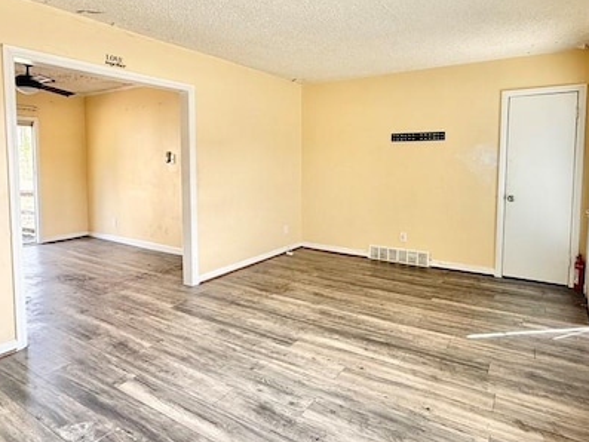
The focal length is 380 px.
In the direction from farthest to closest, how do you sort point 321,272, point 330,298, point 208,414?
point 321,272 > point 330,298 > point 208,414

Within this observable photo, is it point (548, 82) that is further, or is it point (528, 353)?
point (548, 82)

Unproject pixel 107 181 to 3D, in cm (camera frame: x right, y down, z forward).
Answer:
(-325, -72, 650)

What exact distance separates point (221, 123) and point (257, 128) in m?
0.68

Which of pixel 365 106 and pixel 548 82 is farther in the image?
pixel 365 106

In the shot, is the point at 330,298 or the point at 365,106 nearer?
the point at 330,298

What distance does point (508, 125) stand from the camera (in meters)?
4.25

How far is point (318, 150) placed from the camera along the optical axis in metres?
5.71

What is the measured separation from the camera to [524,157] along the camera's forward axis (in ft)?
13.9

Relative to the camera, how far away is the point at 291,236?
5897 millimetres

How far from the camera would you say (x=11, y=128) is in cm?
266

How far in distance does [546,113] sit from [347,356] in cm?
343

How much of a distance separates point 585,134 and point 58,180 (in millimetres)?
7507

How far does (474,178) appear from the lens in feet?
14.9

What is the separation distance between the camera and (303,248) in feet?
19.8

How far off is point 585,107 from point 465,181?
1.39 metres

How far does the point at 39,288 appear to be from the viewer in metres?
4.19

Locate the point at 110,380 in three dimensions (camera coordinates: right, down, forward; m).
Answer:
(-1.18, 1.00, 2.51)

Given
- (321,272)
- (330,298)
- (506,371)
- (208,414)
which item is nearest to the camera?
(208,414)

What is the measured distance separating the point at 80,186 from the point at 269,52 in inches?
183

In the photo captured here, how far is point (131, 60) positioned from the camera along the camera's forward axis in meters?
3.34

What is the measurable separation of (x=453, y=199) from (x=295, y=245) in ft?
8.00

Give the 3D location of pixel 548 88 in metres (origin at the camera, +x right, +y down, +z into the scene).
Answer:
(2.76, -1.47, 4.01)
